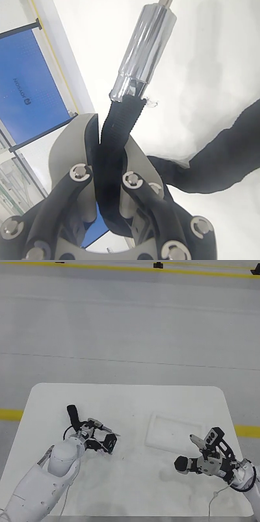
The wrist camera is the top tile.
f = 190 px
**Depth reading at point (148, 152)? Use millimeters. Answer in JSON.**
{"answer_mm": 285}

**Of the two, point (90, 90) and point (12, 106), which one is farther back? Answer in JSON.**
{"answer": "point (12, 106)"}

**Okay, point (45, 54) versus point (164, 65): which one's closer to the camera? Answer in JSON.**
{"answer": "point (164, 65)"}

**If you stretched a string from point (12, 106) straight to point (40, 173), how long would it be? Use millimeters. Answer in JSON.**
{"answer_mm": 1199}

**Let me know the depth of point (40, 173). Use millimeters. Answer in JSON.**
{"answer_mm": 2959}

